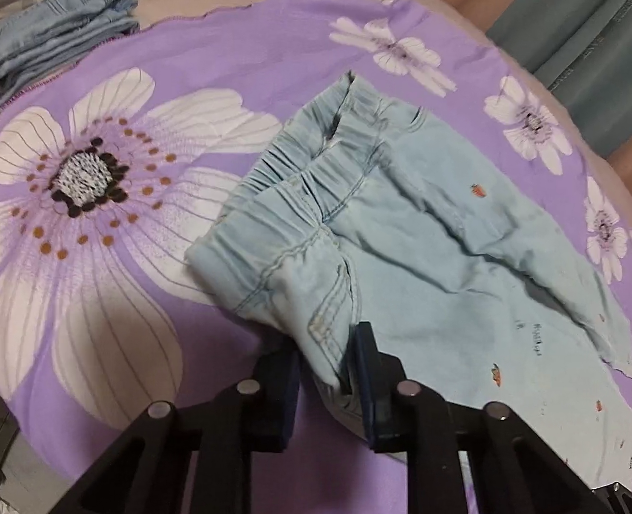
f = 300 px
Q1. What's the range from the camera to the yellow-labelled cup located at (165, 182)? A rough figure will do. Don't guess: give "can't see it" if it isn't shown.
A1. can't see it

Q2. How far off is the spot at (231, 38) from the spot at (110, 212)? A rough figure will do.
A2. 26 centimeters

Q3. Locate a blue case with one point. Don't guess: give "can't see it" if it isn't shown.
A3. can't see it

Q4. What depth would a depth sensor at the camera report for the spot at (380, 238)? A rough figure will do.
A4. 17 centimeters

